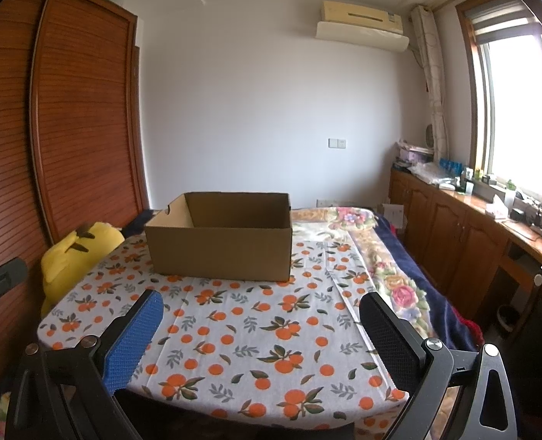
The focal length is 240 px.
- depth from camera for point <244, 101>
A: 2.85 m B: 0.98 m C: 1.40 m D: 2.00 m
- D
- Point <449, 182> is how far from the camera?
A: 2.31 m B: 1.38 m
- B
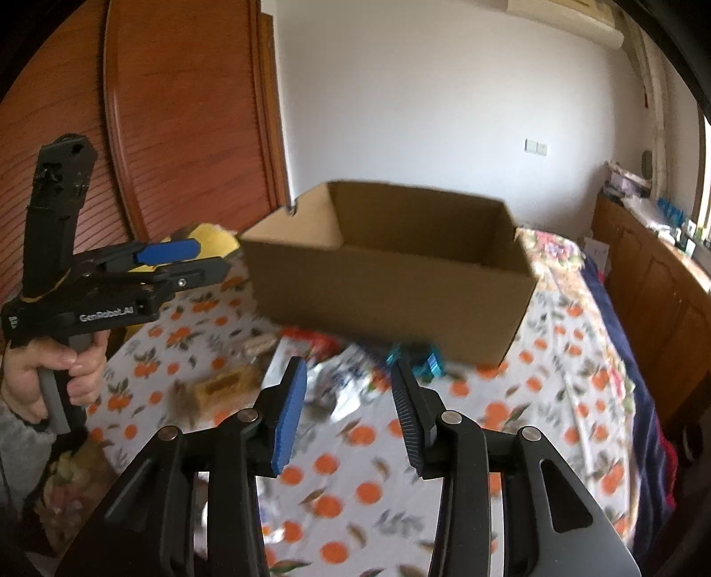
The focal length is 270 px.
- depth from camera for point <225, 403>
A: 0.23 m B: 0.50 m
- A
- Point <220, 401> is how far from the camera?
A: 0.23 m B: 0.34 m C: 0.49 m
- A
